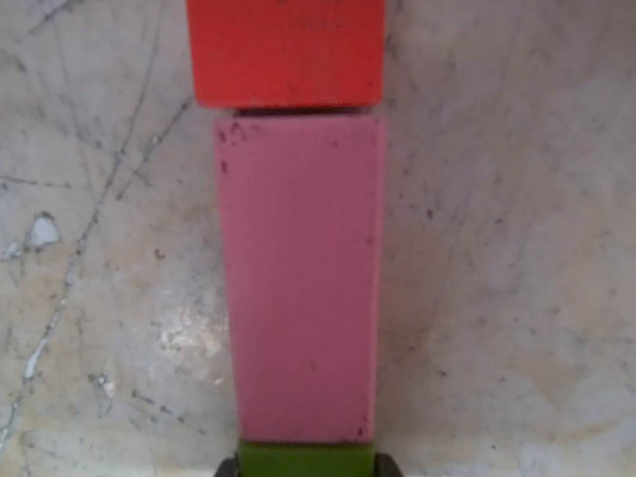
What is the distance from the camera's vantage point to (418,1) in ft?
0.246

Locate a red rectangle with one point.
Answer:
(285,15)

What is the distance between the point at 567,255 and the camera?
0.281 ft

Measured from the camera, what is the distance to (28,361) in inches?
3.56

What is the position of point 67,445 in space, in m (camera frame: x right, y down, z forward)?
(-0.067, 0.052, 0.096)

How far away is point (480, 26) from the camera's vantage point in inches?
2.99

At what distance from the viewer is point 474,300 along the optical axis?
88 millimetres

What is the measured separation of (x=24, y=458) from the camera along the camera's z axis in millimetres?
97

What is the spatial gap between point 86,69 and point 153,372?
0.064 metres

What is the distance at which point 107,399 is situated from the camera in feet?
0.305

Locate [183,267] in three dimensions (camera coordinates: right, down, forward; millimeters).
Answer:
(-31, 6, 85)

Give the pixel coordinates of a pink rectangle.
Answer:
(303,282)

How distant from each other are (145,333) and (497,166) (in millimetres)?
85

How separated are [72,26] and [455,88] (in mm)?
74

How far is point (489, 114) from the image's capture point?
3.12 inches

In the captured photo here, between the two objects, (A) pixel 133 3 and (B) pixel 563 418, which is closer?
(A) pixel 133 3

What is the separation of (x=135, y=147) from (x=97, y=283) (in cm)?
3.1
